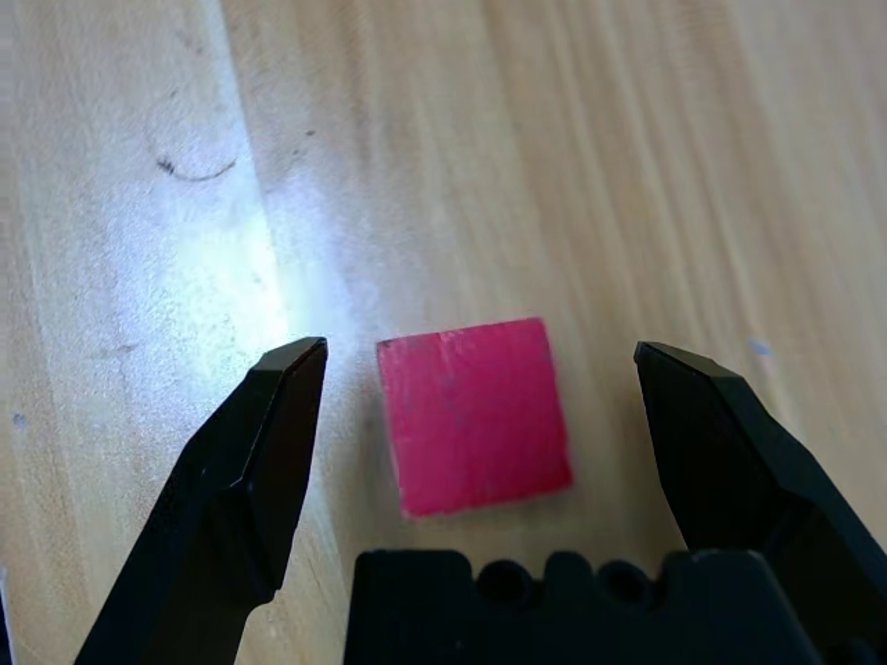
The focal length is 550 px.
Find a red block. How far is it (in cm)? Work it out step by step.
Position in the image: (476, 419)
Opposite edges: (460, 331), (489, 503)
Apparent size = sqrt((489 - 460)^2 + (503 - 331)^2) = 174 px
True size ≈ 4.0 cm
Depth = focal length * true size / apparent size = 550 * 4.0 / 174 = 12.6 cm
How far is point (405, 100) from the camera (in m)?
0.173
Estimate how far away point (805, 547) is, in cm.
7.7
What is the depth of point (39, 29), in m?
0.168
